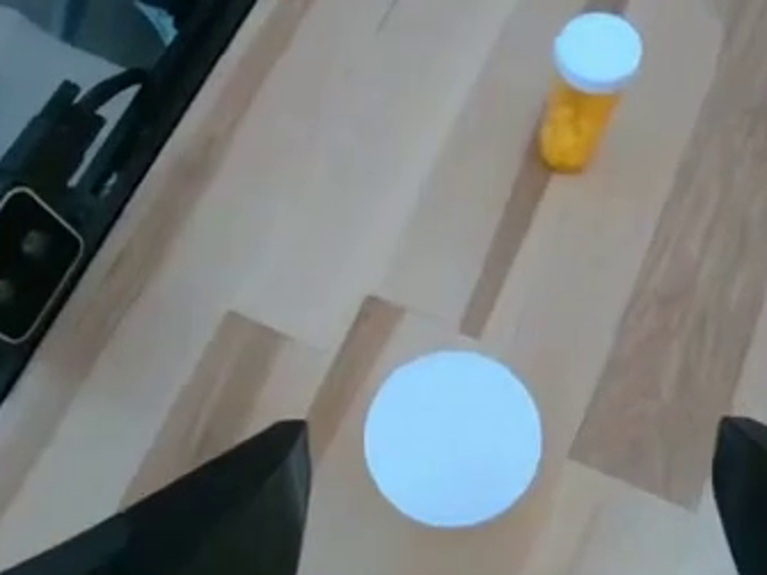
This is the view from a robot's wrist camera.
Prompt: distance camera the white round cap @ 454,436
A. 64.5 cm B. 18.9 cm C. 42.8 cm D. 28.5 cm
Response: B

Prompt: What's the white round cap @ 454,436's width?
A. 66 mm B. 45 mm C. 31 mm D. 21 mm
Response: B

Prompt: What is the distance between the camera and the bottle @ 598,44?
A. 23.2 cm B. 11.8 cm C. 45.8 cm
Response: A

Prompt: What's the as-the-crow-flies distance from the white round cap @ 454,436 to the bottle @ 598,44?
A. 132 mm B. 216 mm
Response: A

